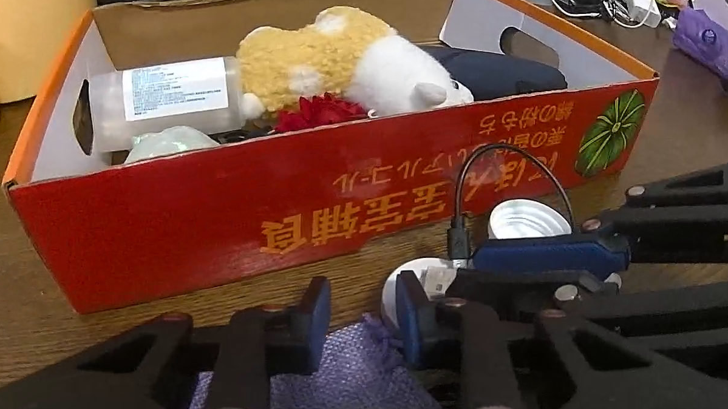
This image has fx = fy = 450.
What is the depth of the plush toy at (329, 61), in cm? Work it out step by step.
Actual size: about 10.9 cm
Edge pixels: (239, 64), (435, 59)
Apparent size = sqrt((435 - 239)^2 + (64 - 59)^2) = 196 px
Depth = focal length * actual size / apparent size = 450 * 10.9 / 196 = 25.0 cm
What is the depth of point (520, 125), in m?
0.191
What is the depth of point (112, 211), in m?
0.134
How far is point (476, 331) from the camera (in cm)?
9.1
